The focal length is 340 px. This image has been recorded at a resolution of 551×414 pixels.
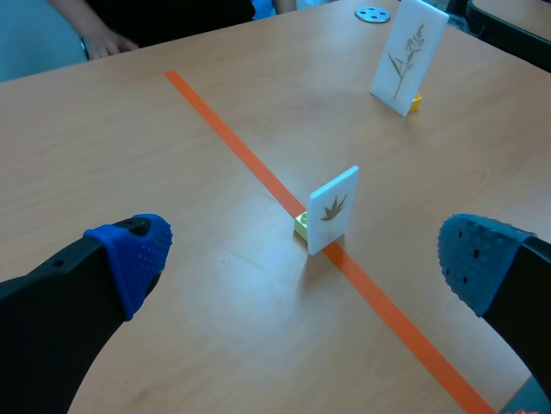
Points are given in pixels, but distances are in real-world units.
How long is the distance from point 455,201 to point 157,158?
36.9 centimetres

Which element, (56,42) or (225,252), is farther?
(56,42)

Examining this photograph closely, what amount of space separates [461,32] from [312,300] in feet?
2.257

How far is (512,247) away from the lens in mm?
82

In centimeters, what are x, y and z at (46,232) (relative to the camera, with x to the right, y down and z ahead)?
(-24.1, 1.9, 34.9)

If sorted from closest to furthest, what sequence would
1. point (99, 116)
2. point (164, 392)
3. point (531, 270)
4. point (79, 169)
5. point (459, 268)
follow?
point (531, 270)
point (459, 268)
point (164, 392)
point (79, 169)
point (99, 116)

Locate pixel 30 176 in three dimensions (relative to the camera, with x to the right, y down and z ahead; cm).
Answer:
(-29.0, -4.4, 39.2)

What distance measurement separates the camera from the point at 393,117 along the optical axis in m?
0.502

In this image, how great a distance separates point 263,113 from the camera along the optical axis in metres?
0.489

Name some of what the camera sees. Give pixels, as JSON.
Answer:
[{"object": "little yellow-green plastic brick", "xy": [302, 227]}]

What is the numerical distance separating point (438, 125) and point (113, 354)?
1.639ft

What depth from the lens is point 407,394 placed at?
275 mm

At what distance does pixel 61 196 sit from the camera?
1.238ft

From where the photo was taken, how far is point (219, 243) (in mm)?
352

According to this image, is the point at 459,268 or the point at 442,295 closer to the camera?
the point at 459,268

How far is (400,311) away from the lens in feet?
1.044

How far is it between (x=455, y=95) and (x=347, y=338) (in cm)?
45.6

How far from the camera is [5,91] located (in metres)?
0.484
